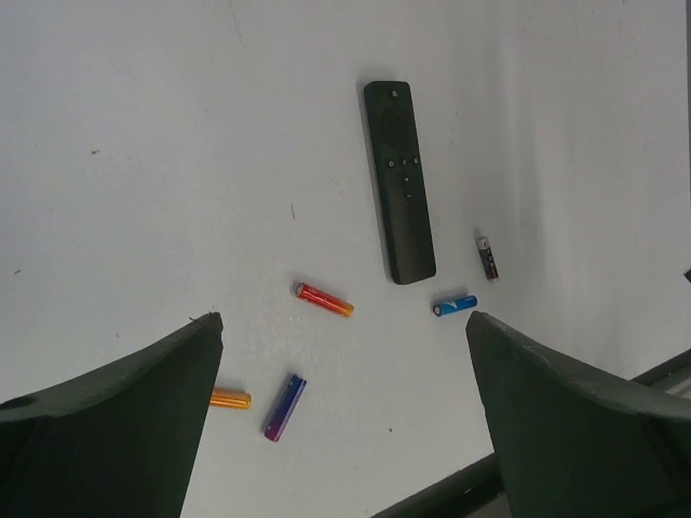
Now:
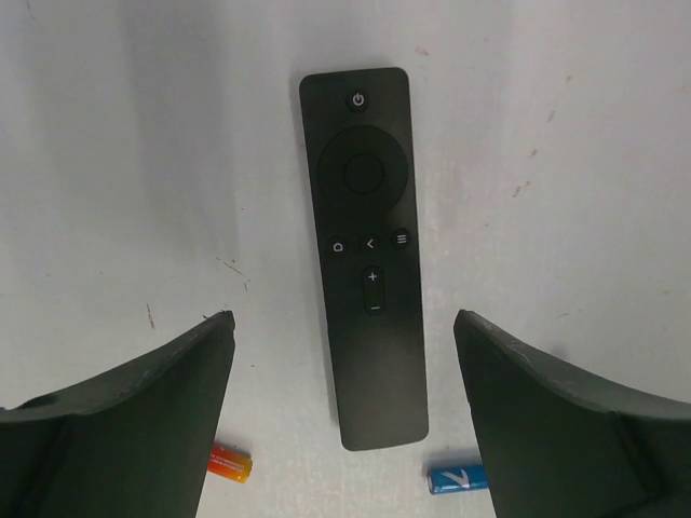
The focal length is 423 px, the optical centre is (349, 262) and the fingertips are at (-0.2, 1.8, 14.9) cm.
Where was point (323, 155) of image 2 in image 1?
[382, 118]
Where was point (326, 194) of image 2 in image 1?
[384, 137]
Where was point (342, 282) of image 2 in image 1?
[394, 182]
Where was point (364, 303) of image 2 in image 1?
[404, 193]
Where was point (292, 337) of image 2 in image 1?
[363, 222]
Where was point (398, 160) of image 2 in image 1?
[411, 123]
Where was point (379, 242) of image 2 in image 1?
[407, 162]
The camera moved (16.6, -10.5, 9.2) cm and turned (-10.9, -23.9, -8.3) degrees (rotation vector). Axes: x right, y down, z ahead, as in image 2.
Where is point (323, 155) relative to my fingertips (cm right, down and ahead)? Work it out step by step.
In image 1: (382, 118)
Lens distortion: small
Corrected for the turn = (382, 118) rotated by (10.9, 23.9, 8.3) degrees = (626, 12)
Parallax in x = 626 - 323 = 303 px
Pixels from centre = 626 - 349 = 277 px
Depth = (focal length · move right - pixels from centre · move ahead) / parallax = (423 · 16.6 - 277 · 9.2) / 303 = (7021.8 - 2548.4) / 303 = 4473.4 / 303 = 14.8 cm
Right of the camera = (x - centre x) · depth / focal length = (323 - 349) · 14.8 / 423 = -0.9 cm
Down from the camera = (y - centre y) · depth / focal length = (155 - 262) · 14.8 / 423 = -3.7 cm
Offset = (right, down, depth) - fingertips = (-0.9, -3.7, 14.8) - (-0.2, 1.8, 14.9) = (-0.7, -5.5, -0.1) cm
Would the fingertips close on that exact spot? no
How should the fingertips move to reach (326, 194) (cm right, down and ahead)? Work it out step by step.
In image 1: (384, 137)
Lens distortion: small
Corrected for the turn = (384, 137) rotated by (10.9, 23.9, 8.3) degrees = (623, 37)
Parallax in x = 623 - 326 = 297 px
Pixels from centre = 623 - 349 = 274 px
Depth = (focal length · move right - pixels from centre · move ahead) / parallax = (423 · 16.6 - 274 · 9.2) / 297 = (7021.8 - 2520.8) / 297 = 4501 / 297 = 15.2 cm
Right of the camera = (x - centre x) · depth / focal length = (326 - 349) · 15.2 / 423 = -0.8 cm
Down from the camera = (y - centre y) · depth / focal length = (194 - 262) · 15.2 / 423 = -2.4 cm
Offset = (right, down, depth) - fingertips = (-0.8, -2.4, 15.2) - (-0.2, 1.8, 14.9) = (-0.6, -4.2, 0.3) cm
Would the fingertips close on that exact spot? no
